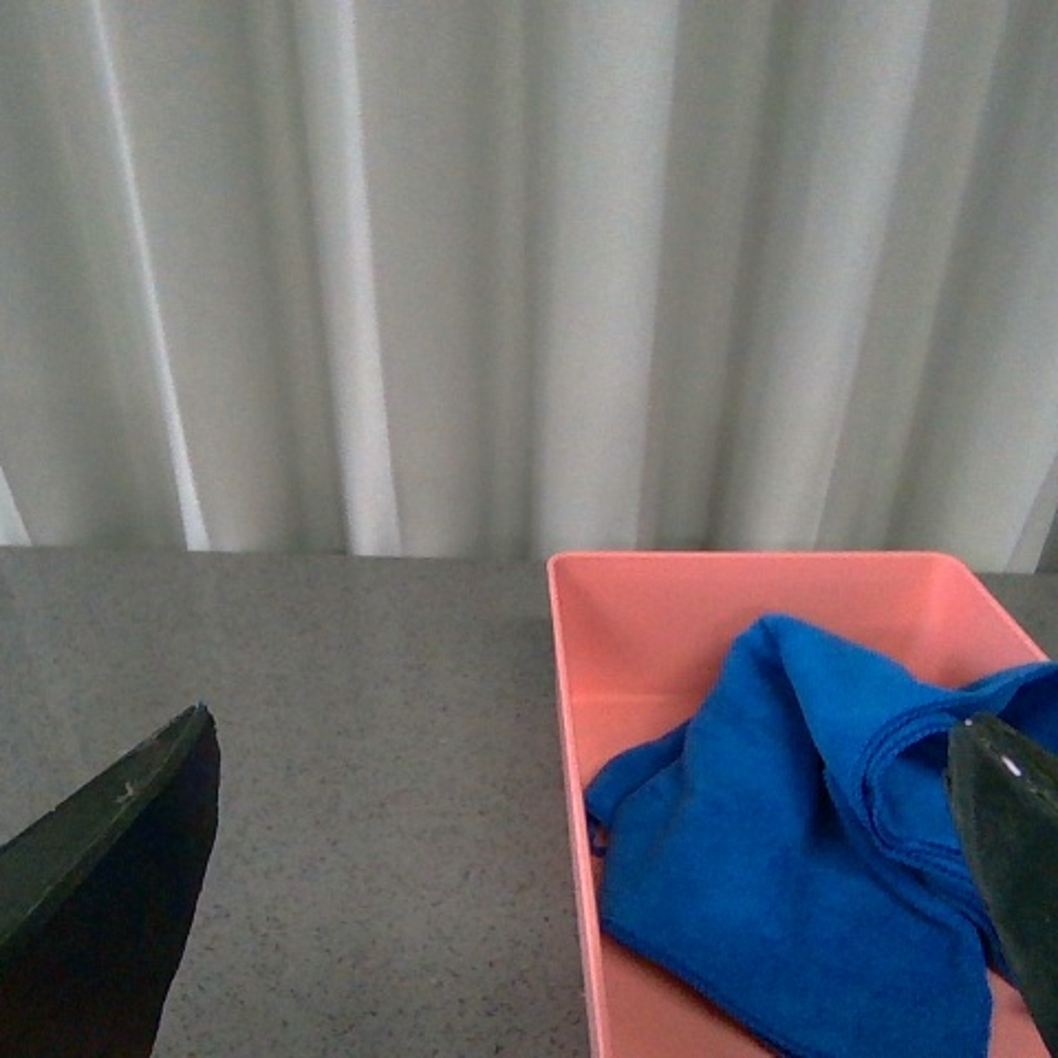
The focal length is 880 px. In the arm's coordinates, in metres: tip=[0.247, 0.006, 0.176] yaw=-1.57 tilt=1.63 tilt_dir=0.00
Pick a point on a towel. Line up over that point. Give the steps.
Towel: at (805, 836)
Spot straight below the gripper: below the picture
Gap right in the picture ≈ 0.131 m
Gap up in the picture ≈ 0.225 m
Picture right, in the arm's axes = (cos(yaw), sin(yaw)) = (cos(-1.57), sin(-1.57)) = (0.001, -1.000)
Picture up, in the arm's axes = (-sin(yaw), cos(yaw)) = (1.000, 0.001)
Move = gap right · picture right + gap up · picture up = 0.131 · (0.001, -1.000) + 0.225 · (1.000, 0.001) = (0.225, -0.131) m
New position = tip + move = (0.247, 0.006) + (0.225, -0.131) = (0.472, -0.125) m
Length of the move = √(0.225² + (-0.131)²) = 0.260 m
Lined up before moving (within 0.02 m)? 0.260 ≥ 0.02, so no
